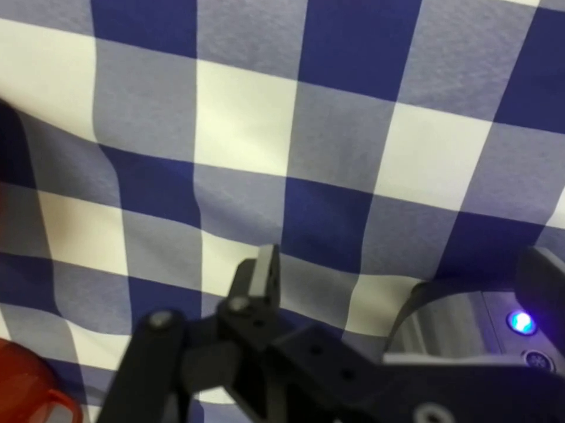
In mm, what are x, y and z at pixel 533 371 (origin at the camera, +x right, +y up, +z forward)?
(55, -35, 90)

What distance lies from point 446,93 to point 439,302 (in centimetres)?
9.2

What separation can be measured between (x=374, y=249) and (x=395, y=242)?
11 mm

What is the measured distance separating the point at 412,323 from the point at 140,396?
145 millimetres

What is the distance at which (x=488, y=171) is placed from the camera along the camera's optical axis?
0.604ft

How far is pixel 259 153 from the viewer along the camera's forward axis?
195 millimetres

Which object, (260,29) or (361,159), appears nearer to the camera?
(260,29)

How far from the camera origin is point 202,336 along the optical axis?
112 mm

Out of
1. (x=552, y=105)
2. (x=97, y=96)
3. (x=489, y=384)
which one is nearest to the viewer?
(x=489, y=384)

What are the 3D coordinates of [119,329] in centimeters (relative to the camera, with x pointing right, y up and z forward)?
(-9.8, -7.1, 26.9)

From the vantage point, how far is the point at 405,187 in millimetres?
194

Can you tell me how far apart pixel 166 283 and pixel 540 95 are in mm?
203

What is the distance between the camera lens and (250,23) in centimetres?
16.8

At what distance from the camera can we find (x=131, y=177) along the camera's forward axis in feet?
0.689

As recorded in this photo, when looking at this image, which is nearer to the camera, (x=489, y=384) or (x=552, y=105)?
(x=489, y=384)

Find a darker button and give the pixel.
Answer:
(538, 359)

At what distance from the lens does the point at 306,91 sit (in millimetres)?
178

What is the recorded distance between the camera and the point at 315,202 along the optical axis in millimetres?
204
